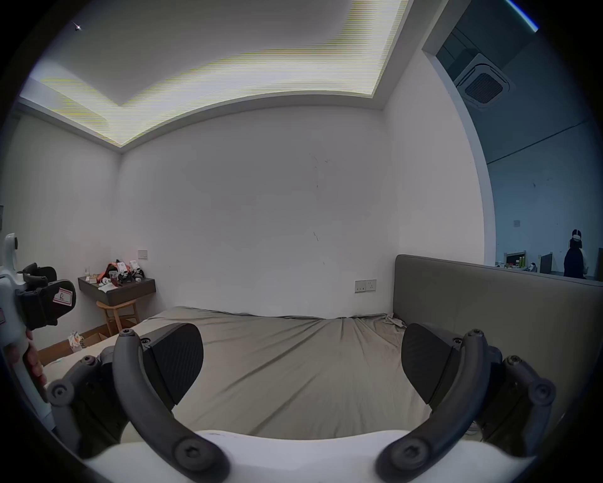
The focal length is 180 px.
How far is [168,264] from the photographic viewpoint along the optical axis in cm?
139.3

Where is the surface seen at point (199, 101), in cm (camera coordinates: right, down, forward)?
(-98.4, -135.9, 118.7)

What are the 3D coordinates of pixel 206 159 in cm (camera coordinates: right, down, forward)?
(-86.4, -74.6, 136.9)

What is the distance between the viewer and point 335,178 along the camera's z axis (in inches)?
52.63

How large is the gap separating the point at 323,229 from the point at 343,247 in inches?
8.24

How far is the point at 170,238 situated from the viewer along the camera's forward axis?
4.558ft

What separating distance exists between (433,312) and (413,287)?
258 millimetres

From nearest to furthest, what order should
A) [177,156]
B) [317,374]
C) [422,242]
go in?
[317,374], [422,242], [177,156]

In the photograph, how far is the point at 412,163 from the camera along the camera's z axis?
1035 millimetres

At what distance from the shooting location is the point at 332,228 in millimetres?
1341

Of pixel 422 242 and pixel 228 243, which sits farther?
pixel 228 243

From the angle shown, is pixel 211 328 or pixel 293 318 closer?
pixel 211 328

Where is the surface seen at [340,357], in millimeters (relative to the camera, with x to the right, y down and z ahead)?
(210, 608, 807)

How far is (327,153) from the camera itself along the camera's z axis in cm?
133.6

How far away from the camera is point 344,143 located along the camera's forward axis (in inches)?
52.40

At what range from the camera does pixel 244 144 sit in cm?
135.5

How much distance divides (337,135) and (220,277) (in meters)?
1.552

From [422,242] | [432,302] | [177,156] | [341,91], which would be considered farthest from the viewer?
[177,156]

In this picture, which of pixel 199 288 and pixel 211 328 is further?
pixel 199 288

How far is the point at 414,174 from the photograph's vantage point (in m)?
1.036

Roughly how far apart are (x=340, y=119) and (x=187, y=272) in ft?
6.363

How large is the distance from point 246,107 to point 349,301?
6.321 feet

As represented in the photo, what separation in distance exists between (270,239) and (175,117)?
1.619 m
